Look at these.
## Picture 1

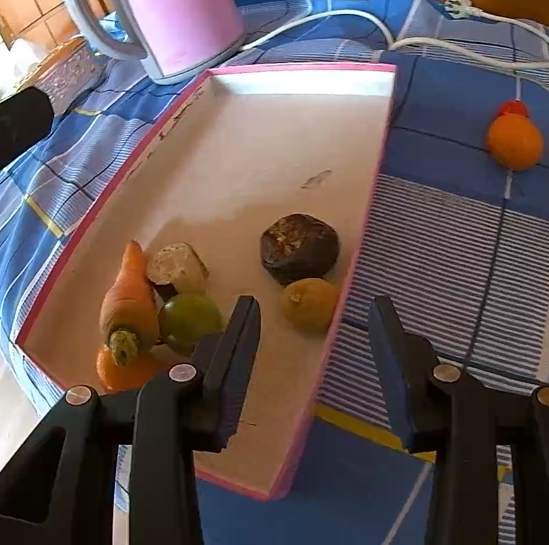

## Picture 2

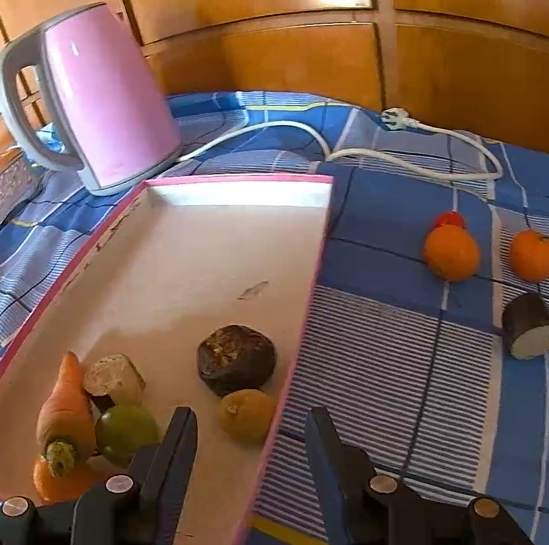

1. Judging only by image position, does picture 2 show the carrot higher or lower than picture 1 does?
lower
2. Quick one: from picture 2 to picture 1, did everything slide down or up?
up
